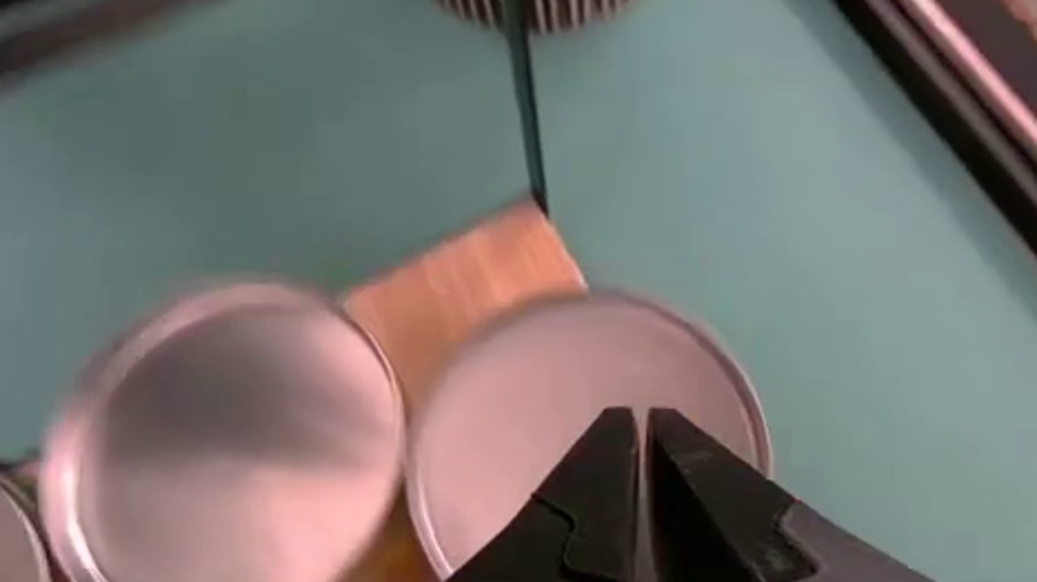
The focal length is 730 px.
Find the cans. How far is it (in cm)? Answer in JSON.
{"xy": [223, 440], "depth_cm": 13.1}
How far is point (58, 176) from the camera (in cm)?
31.1
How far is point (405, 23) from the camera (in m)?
0.332
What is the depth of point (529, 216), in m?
0.254
